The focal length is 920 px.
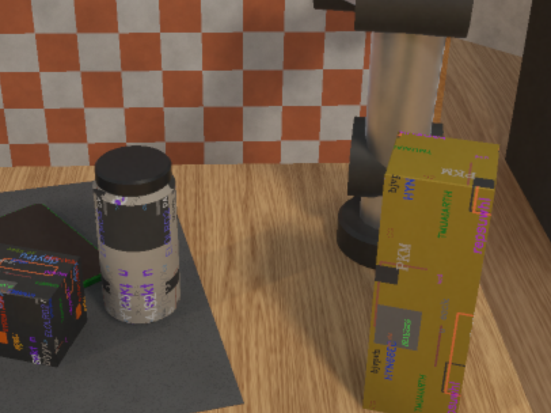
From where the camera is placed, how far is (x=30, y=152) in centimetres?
137.2

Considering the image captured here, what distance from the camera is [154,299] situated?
800mm

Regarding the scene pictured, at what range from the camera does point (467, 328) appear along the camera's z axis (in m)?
0.670

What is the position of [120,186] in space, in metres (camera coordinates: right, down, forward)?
(-0.125, -0.016, 0.738)

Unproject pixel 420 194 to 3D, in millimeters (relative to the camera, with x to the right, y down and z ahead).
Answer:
(98, -8, 623)

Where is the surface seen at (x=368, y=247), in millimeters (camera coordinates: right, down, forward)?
(89, 39, 882)

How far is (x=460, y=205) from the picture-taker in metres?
0.620

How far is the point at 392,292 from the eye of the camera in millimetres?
671

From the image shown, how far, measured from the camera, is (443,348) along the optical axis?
686 millimetres

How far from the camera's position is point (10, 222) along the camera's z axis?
0.936 m

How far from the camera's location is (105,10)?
4.135 feet

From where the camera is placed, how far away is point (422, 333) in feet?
2.242
